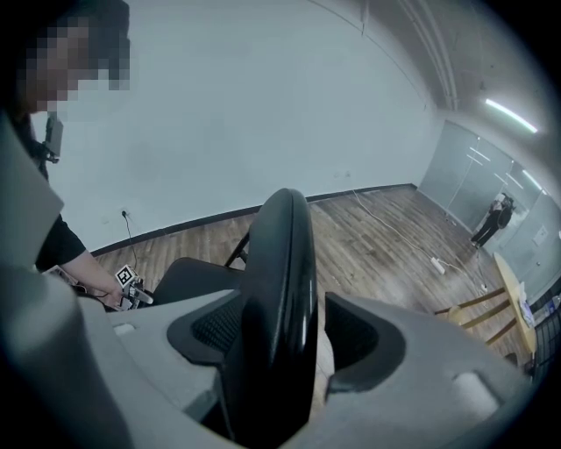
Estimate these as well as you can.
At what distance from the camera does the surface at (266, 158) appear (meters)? 1.08
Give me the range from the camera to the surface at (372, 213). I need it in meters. 1.61
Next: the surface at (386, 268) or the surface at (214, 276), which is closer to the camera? surface at (214, 276)
